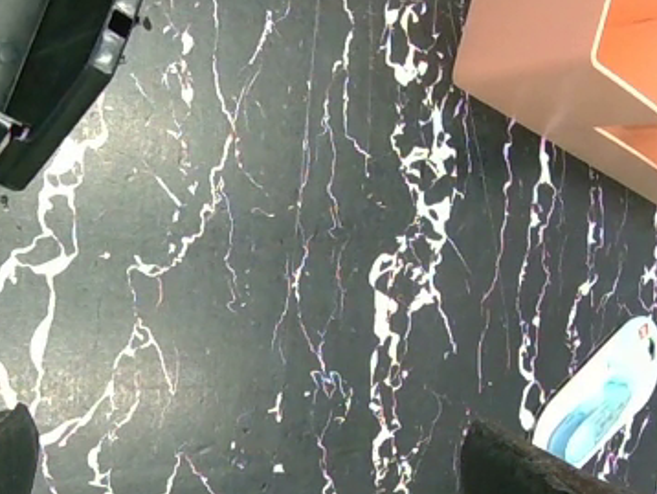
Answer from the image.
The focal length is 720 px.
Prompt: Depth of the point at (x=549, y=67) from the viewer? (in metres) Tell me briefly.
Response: In this image, the depth of the point at (x=549, y=67) is roughly 0.384 m.

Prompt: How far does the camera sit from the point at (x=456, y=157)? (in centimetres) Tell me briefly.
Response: The point at (x=456, y=157) appears at a camera distance of 44.1 cm.

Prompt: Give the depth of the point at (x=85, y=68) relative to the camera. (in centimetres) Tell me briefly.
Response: The camera is separated from the point at (x=85, y=68) by 22.6 cm.

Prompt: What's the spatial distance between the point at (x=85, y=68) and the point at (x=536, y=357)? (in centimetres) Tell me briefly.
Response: distance from the point at (x=85, y=68) to the point at (x=536, y=357) is roughly 38.2 cm

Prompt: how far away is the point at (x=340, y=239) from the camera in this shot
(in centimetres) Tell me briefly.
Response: Seen from the camera, the point at (x=340, y=239) lies at a depth of 39.2 cm.

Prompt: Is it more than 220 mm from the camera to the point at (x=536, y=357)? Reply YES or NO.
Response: YES

